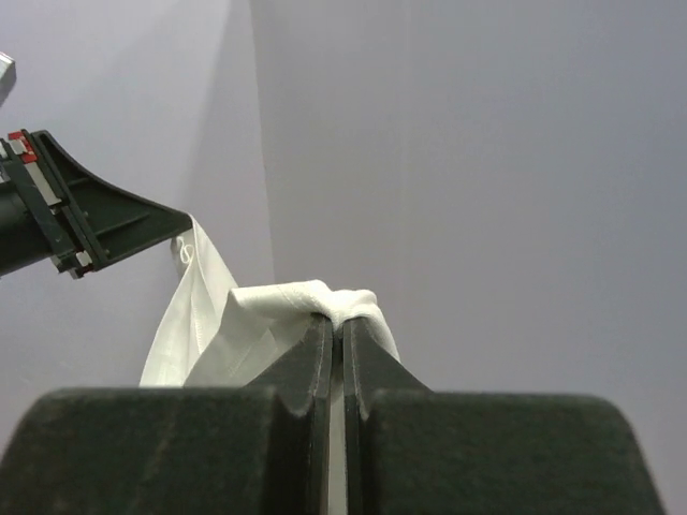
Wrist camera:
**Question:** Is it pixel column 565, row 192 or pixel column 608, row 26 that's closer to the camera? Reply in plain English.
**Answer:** The closer one is pixel column 608, row 26.

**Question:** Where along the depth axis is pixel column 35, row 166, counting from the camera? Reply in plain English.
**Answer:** It's 272 mm away.

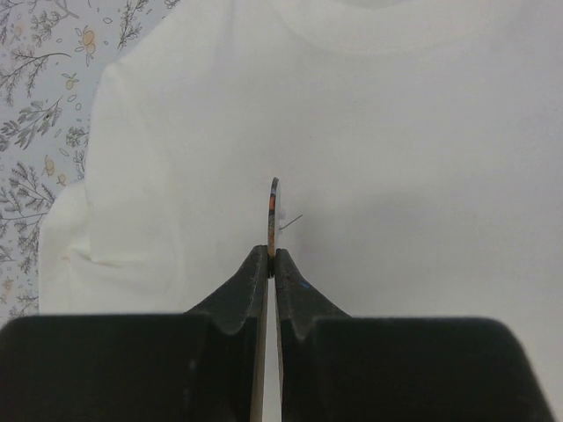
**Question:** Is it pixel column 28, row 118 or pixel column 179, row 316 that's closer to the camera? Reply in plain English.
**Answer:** The closer one is pixel column 179, row 316.

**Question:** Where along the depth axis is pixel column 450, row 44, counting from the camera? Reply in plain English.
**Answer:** It's 182 mm away.

